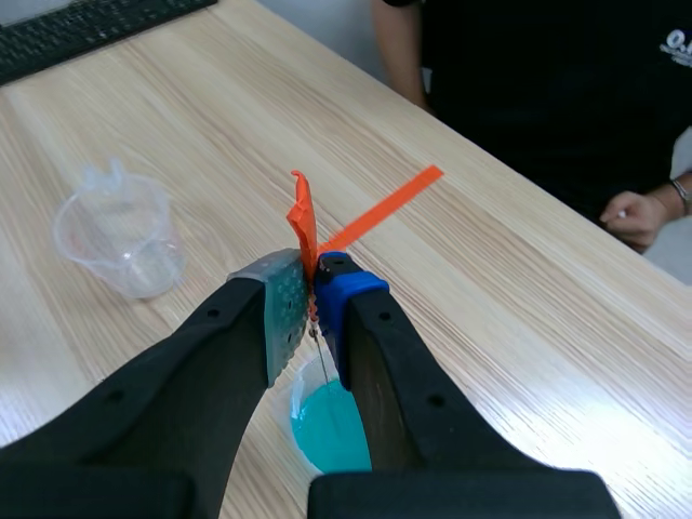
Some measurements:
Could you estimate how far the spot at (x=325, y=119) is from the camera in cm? 54.6
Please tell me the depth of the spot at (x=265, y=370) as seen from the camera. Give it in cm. 10.6
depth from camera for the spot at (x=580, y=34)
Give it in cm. 48.0
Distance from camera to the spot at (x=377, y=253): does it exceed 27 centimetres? Yes.
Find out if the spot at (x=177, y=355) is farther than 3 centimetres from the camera Yes.
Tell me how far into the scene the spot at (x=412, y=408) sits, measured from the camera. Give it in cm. 6.4
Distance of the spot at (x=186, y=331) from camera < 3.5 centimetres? No.
